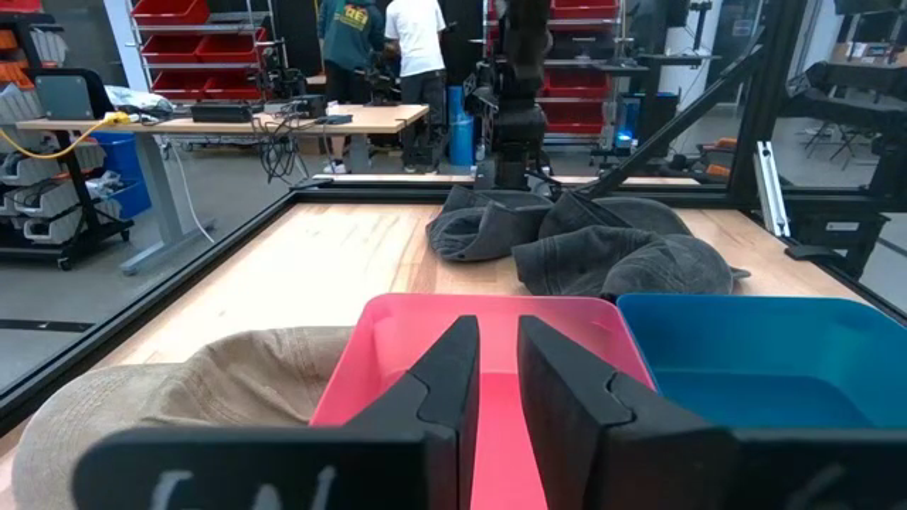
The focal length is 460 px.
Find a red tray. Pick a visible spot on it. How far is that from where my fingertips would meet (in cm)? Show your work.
Where the fingertips would meet: pixel (500, 340), depth ~ 11.0 cm
Red tray: pixel (167, 48), depth ~ 491.9 cm
Forward = object depth - fingertip depth = 491.9 - 11.0 = 480.9 cm
Right of the fingertips ~ -314.7 cm
Down from the fingertips ~ -230.7 cm
Distance = sqrt(forward**2 + right**2 + down**2) = sqrt(480.9**2 + (-314.7)**2 + (-230.7)**2) = 619.3 cm
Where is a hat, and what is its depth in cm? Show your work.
Location: (486, 221)
Opposite edges: (431, 222), (537, 229)
Size in the image = sqrt((537 - 431)**2 + (229 - 222)**2) = 106 px
True size ~ 14.0 cm
Distance = focal length * true size / size in the image = 460 * 14.0 / 106 = 60.8 cm
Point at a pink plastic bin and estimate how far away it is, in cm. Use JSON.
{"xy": [404, 320], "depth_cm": 36.5}
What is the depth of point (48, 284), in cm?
280.6
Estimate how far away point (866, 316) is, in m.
0.334
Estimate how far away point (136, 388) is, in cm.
28.0
